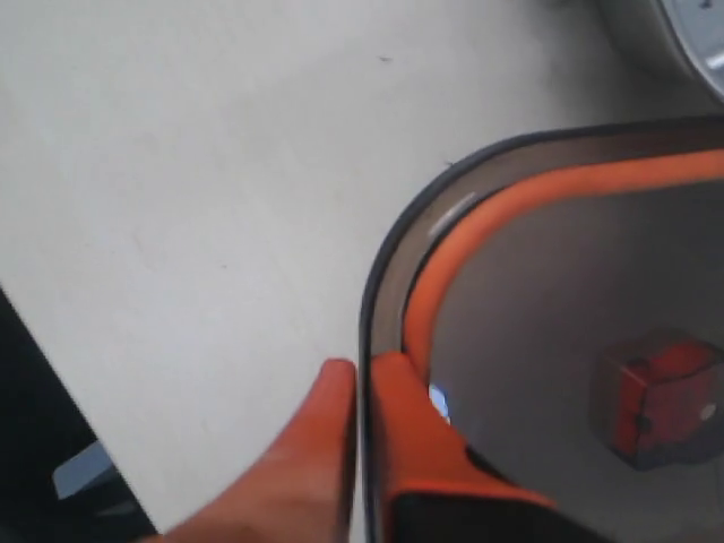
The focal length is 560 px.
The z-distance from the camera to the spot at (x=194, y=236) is 20.1 centimeters.
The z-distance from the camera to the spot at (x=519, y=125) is 18.4 centimeters.
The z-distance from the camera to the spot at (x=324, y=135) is 19.0 centimeters.
